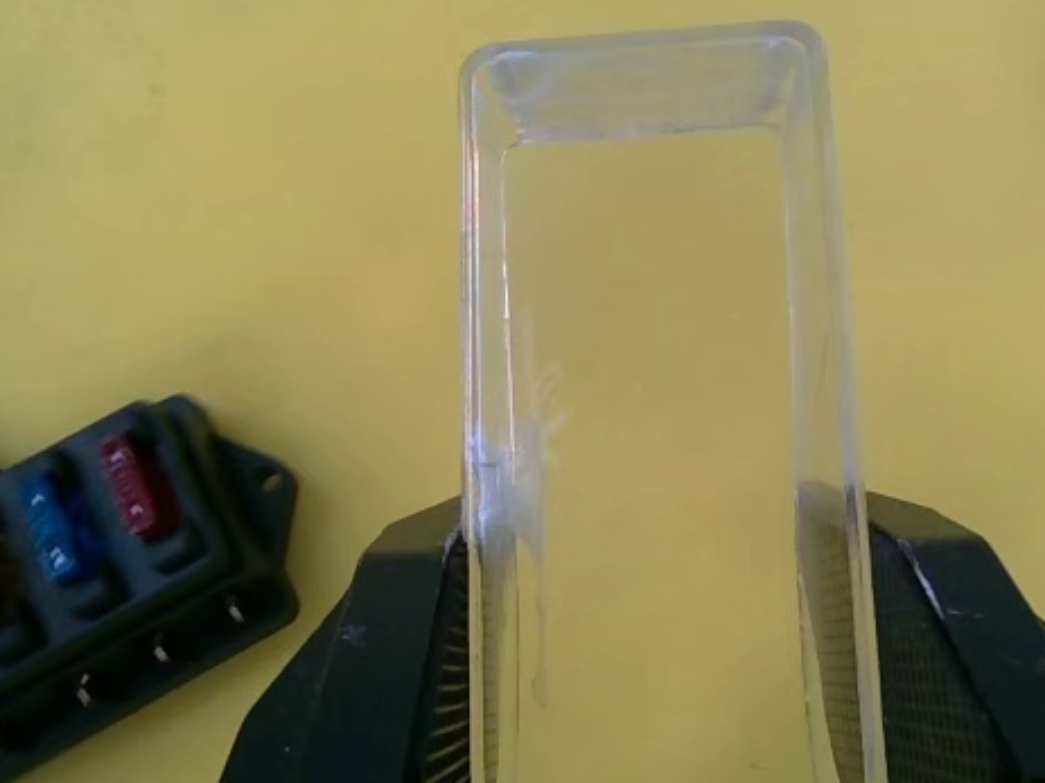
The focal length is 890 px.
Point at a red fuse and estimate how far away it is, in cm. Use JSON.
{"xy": [141, 488], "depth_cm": 14.6}
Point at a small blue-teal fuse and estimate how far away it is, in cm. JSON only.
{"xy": [64, 558], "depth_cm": 14.4}
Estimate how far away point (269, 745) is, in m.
0.062
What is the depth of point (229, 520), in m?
0.151
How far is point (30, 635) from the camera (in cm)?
14.2
